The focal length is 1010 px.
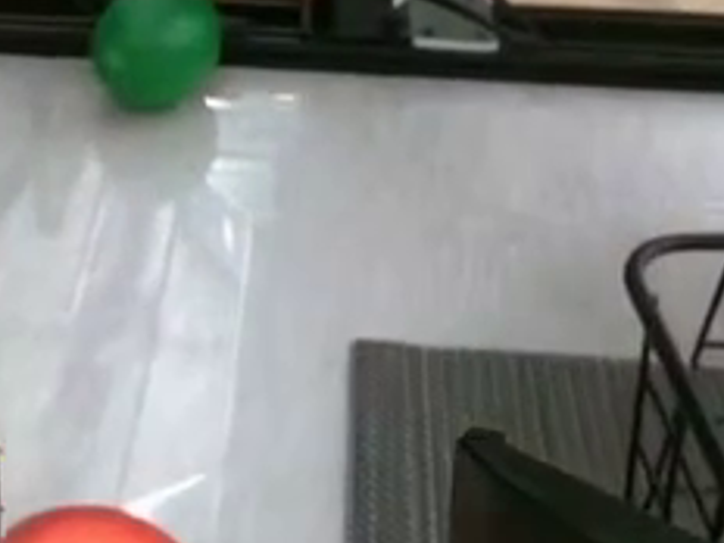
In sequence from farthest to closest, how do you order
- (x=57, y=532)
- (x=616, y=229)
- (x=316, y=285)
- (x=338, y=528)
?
(x=616, y=229)
(x=316, y=285)
(x=338, y=528)
(x=57, y=532)

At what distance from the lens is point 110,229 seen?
50.4cm

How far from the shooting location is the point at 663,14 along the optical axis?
0.73m

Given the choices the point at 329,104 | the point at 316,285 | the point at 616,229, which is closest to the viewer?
the point at 316,285

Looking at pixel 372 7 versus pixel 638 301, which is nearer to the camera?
pixel 638 301

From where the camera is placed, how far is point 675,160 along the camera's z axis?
0.60m

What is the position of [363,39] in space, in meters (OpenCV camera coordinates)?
(-0.002, -0.147, 0.660)

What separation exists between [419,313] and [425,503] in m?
0.11

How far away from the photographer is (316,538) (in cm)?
36.6

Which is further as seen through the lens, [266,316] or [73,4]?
[73,4]

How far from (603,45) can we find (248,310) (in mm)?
337

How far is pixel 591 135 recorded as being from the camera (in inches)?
24.32

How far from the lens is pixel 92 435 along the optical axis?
0.39m

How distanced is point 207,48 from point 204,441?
28.0 centimetres

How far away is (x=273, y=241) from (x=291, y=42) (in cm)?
19.8

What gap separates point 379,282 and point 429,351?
5.1cm

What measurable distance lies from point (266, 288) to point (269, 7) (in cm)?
28.9

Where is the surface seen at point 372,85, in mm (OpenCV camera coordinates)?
(4, -115, 649)

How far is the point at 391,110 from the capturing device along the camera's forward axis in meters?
0.62

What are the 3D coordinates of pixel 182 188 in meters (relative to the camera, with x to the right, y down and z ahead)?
(-0.097, -0.045, 0.539)

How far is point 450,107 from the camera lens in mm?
634

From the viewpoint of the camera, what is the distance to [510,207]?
551mm

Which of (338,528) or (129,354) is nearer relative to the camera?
(338,528)
